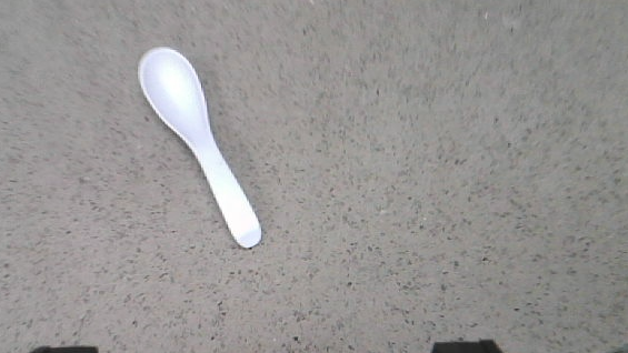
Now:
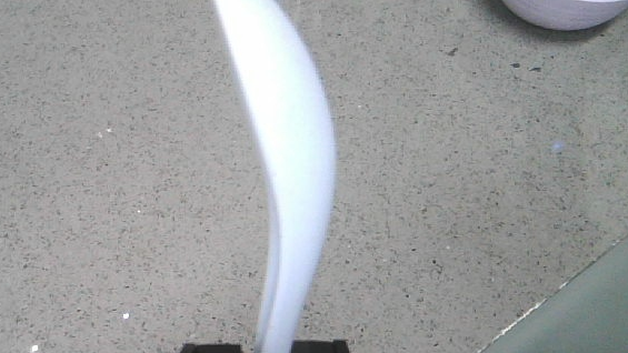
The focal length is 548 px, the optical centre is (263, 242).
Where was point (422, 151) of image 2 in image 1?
out of view
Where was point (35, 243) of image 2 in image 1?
[231, 92]
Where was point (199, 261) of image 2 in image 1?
[400, 138]
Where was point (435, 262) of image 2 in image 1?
out of view
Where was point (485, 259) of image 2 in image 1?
out of view
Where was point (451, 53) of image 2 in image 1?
out of view
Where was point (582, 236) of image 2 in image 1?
out of view
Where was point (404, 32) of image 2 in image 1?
out of view
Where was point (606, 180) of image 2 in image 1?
out of view
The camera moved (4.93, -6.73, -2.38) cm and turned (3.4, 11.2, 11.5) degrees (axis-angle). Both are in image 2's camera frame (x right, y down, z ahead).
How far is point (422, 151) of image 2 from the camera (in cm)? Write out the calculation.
Same point in image 1: out of view, so can't triangulate
Estimated depth ~ 43.0 cm
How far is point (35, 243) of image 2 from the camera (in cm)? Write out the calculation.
Same point in image 1: (231, 92)
Lens distortion: small
With the camera's turn undone = (231, 92) rotated by (-3.4, -11.2, -11.5) degrees = (96, 142)
Shift in y = 142 - 243 = -101 px
Pixels from centre = 142 - 242 = -100 px
Depth = (focal length * move down - pixels from centre * move ahead) / shift = (548 * (-6.73) - (-100) * (-2.38)) / (-101) = (-3688.04 - 238) / (-101) = -3926.04 / (-101) = 38.9 cm
